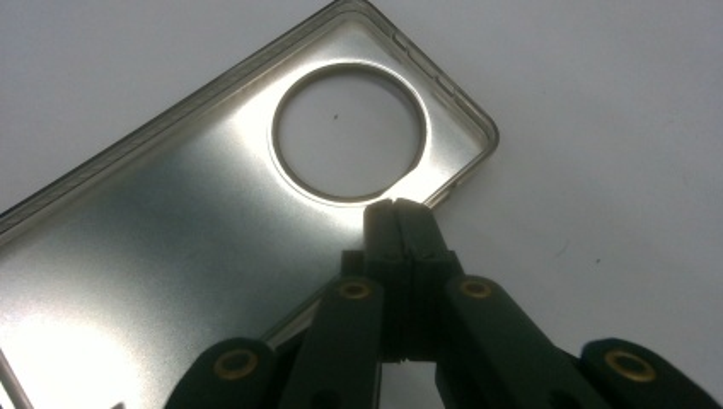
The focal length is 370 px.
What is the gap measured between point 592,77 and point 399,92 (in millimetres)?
78

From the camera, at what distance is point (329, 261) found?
0.396 feet

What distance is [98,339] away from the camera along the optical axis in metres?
0.111

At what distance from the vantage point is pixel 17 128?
13.0cm

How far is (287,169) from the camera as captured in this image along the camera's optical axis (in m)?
0.129

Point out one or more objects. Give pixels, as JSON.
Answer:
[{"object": "clear grey phone case", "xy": [173, 239]}]

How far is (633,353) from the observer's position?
54 millimetres

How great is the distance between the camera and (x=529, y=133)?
0.452 ft

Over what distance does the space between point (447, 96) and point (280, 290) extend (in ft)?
0.306

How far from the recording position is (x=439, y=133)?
0.136 metres

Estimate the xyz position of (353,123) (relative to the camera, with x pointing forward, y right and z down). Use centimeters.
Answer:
(13.6, -0.3, -3.0)

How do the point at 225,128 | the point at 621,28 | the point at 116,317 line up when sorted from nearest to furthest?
the point at 116,317, the point at 225,128, the point at 621,28

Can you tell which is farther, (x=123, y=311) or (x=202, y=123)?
(x=202, y=123)

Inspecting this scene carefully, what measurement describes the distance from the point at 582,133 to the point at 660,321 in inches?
2.70

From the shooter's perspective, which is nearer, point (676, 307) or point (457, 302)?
point (457, 302)

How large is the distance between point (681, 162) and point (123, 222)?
0.199 meters

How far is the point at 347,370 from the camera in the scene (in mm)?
50

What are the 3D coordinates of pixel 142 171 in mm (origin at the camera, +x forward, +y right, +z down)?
(127, -75, -11)
